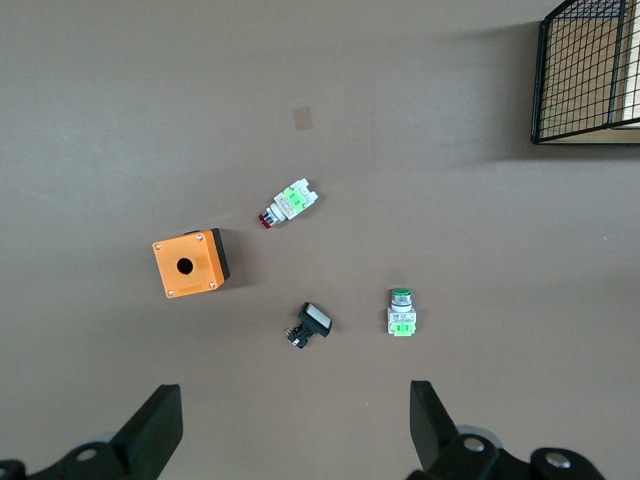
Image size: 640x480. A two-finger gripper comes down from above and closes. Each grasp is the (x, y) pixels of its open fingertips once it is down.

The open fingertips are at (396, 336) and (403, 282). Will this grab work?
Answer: Yes

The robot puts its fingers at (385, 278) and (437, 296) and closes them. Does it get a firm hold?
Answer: No

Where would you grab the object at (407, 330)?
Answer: [[380, 309], [419, 310]]

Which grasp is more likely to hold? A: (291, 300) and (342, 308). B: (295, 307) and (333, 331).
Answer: B

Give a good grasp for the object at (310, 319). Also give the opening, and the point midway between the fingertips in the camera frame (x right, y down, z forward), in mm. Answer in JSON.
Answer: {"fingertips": [[305, 329], [325, 306]], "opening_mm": 46, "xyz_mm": [-11, 108, 569]}

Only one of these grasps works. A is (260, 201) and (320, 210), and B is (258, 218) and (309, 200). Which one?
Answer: A

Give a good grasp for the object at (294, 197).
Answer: [[275, 188], [299, 221]]

